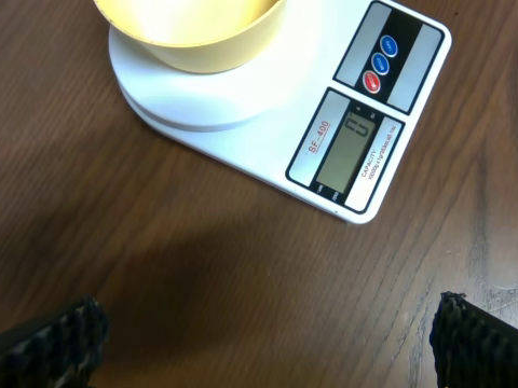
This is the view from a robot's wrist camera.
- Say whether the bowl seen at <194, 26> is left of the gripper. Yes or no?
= Yes
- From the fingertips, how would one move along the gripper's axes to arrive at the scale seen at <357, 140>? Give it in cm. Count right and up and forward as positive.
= (5.5, 0.5, 14.5)
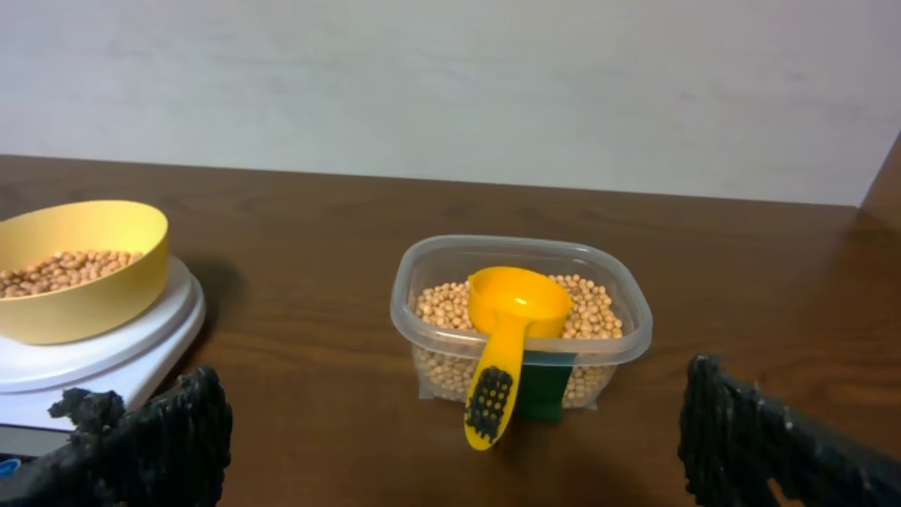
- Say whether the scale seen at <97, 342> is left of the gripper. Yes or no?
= Yes
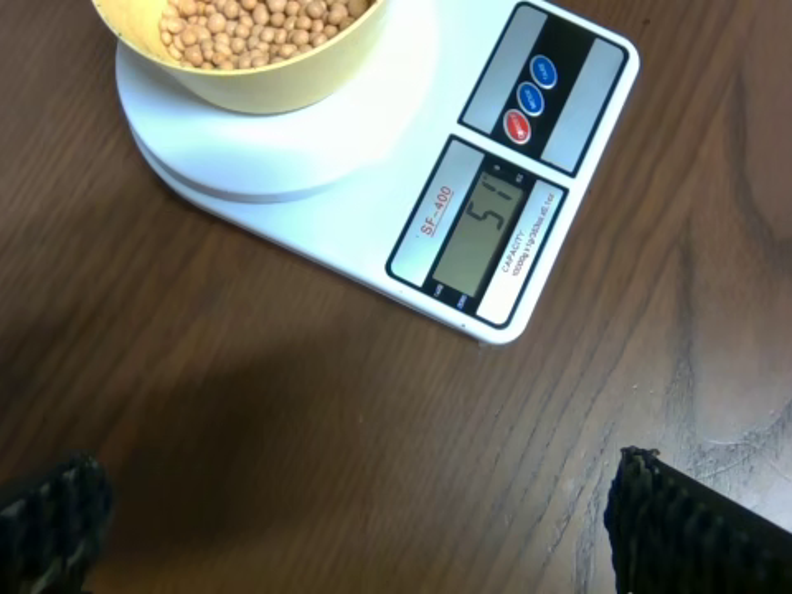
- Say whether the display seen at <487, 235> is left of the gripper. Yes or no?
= No
